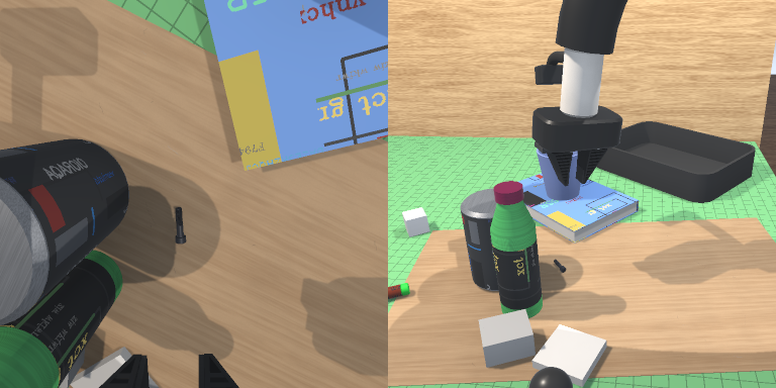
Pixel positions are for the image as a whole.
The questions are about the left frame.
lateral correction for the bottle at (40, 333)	Left
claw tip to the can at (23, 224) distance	79mm
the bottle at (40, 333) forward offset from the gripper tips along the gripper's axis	43mm
